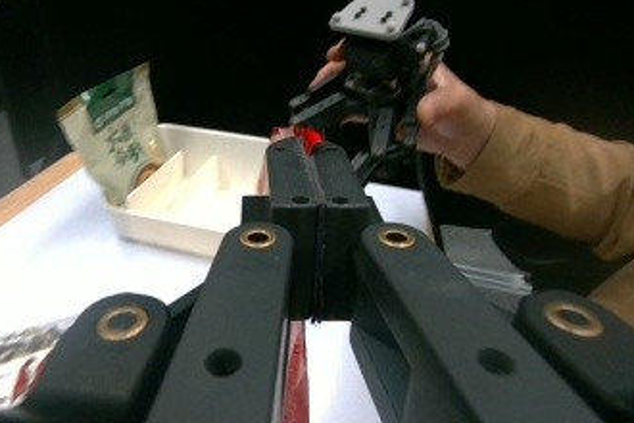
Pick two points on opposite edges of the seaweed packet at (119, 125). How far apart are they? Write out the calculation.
Real size ≈ 12.3 cm
Endpoints: (98, 84), (145, 177)
Apparent size = sqrt((145 - 98)^2 + (177 - 84)^2) = 104 px
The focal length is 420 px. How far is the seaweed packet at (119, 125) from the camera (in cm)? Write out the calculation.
Depth = focal length * real size / apparent size = 420 * 12.3 / 104 = 49.7 cm
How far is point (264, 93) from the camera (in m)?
1.101
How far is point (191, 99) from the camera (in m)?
1.190
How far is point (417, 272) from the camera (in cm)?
6.7
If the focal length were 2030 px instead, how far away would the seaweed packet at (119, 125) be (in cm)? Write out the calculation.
Depth = focal length * real size / apparent size = 2030 * 12.3 / 104 = 240.1 cm
